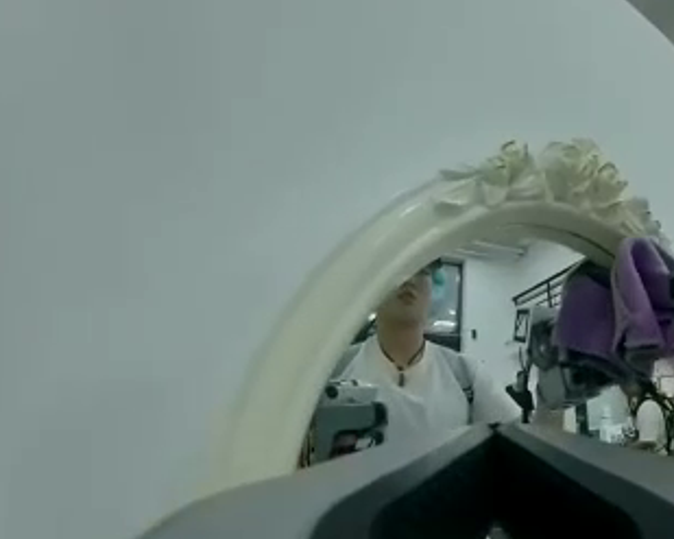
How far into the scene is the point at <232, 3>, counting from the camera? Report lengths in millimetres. 317 mm.
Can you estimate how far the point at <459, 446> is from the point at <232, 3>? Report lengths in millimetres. 432 mm.
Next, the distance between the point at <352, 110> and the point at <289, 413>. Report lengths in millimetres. 234 mm.
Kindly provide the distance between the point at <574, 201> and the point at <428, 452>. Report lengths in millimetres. 277 mm.
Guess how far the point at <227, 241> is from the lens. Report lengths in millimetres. 231 mm.
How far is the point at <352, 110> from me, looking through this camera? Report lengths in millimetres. 275 mm.
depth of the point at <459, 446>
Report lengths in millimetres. 86 mm.
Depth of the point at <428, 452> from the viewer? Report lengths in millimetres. 85 mm.
